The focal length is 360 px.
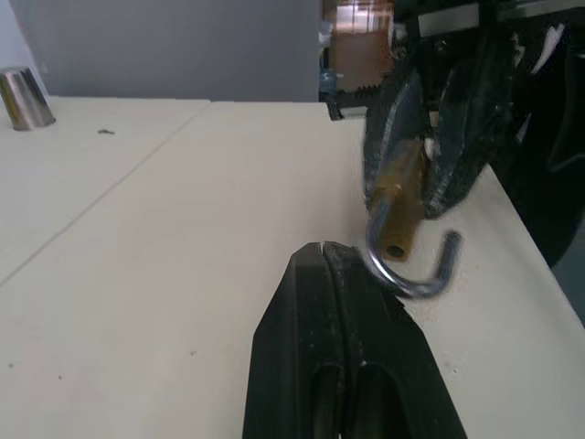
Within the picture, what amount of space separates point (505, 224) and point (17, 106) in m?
0.605

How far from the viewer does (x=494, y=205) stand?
12.56 inches

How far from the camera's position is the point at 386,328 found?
0.063 metres

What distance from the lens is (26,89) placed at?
0.483 m

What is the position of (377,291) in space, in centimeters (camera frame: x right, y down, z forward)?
(1.6, 1.4, 7.0)

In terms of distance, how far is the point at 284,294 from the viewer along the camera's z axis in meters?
0.072

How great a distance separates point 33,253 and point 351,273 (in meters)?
0.299

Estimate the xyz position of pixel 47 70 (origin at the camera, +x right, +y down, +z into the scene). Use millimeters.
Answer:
(-444, -273, 647)

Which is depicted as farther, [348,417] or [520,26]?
[520,26]

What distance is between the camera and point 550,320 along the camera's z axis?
216 mm

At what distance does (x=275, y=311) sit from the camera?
0.070 meters

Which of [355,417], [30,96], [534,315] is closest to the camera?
[355,417]

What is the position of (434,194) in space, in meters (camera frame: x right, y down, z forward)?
(0.041, -0.008, 0.102)

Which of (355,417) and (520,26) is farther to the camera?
(520,26)

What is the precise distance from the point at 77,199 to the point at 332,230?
0.247m

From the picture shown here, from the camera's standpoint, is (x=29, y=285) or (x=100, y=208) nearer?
(x=29, y=285)

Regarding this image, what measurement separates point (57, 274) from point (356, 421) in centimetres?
27.2

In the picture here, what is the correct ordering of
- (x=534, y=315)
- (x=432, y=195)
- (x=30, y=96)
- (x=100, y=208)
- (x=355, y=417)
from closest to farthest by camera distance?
1. (x=355, y=417)
2. (x=432, y=195)
3. (x=534, y=315)
4. (x=100, y=208)
5. (x=30, y=96)

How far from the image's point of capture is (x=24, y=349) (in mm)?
210

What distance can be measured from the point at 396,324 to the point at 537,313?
0.688 feet

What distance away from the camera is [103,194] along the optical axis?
35.4 cm

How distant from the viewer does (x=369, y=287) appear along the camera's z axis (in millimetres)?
70
